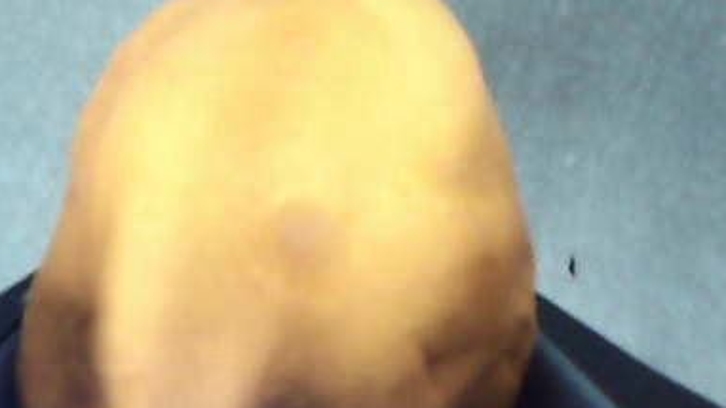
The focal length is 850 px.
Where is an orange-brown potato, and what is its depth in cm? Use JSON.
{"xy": [282, 238], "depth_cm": 8.1}
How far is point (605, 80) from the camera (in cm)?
28.1
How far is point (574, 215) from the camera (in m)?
0.276
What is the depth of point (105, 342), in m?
0.082
